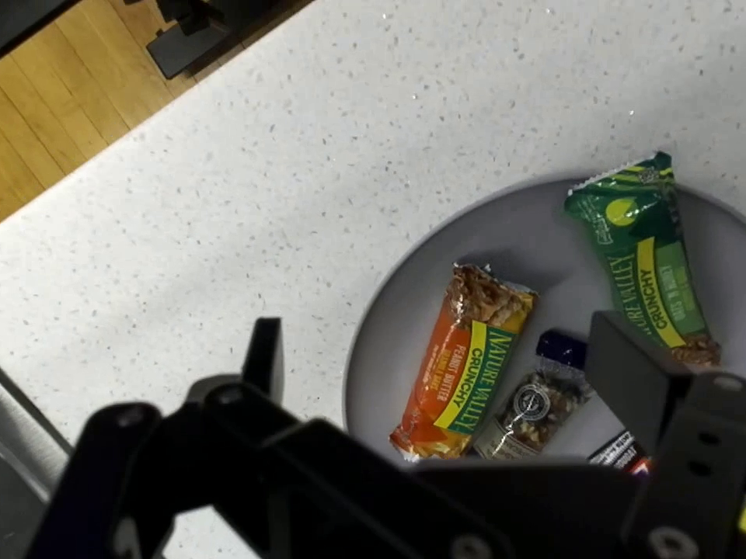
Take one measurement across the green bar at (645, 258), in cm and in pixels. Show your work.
True size ≈ 10.1 cm
Edges: (613, 171), (678, 347)
Apparent size = √((678 − 613)² + (347 − 171)²) = 188 px
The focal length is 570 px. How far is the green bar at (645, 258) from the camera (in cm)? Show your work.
Depth = focal length × true size / apparent size = 570 × 10.1 / 188 = 30.6 cm
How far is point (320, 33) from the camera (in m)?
0.292
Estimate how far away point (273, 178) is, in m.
0.315
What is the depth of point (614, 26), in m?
0.283
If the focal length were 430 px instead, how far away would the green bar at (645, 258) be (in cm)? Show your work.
Depth = focal length × true size / apparent size = 430 × 10.1 / 188 = 23.1 cm
